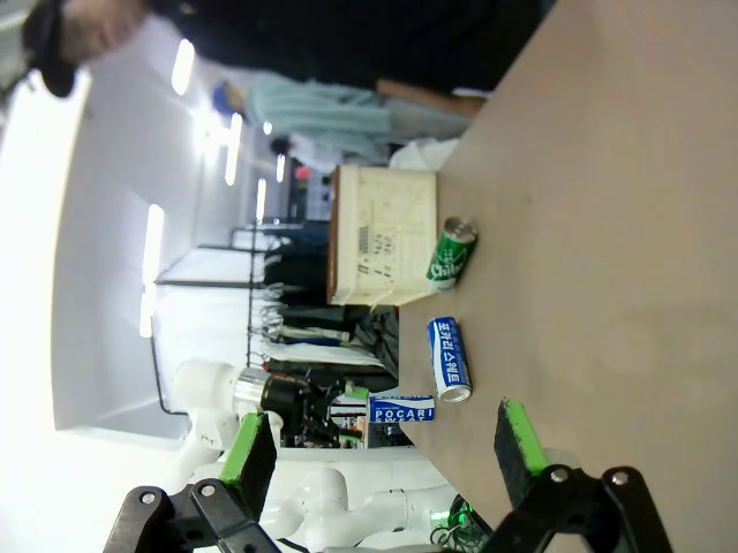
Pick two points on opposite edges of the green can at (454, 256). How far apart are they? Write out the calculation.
Physical span ≈ 5.3 cm
Edges: (436, 250), (467, 261)
Apparent span = sqrt((467 - 436)^2 + (261 - 250)^2) = 33 px
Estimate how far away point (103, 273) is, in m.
2.396
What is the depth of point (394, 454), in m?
2.136
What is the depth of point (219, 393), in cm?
68.5
